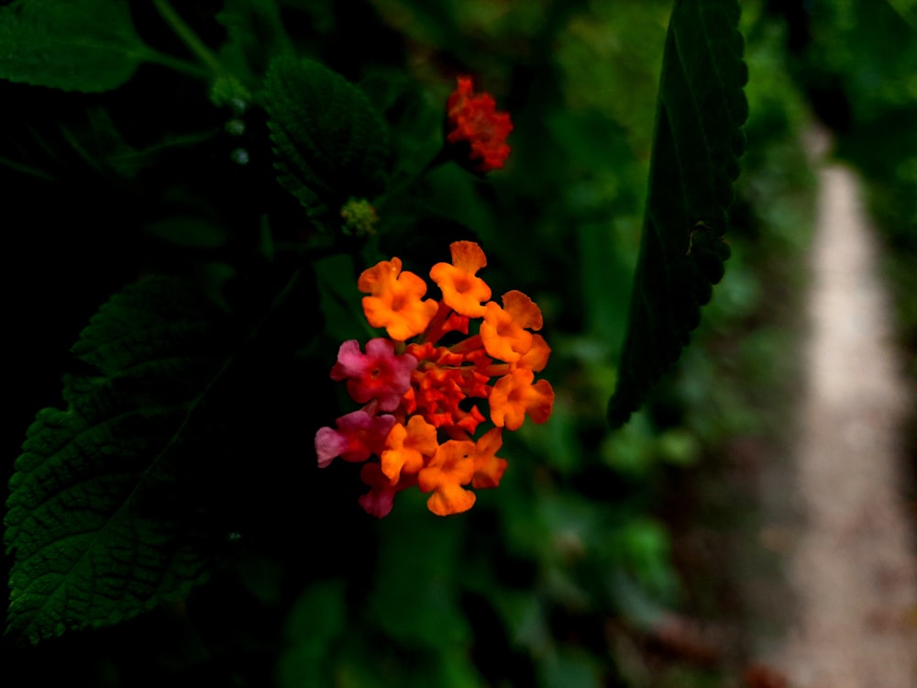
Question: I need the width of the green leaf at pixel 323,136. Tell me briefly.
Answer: Approximately 19 mm.

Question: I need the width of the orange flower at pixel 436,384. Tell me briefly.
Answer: Approximately 25 mm.

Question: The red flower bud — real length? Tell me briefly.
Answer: About 13 mm, I think.

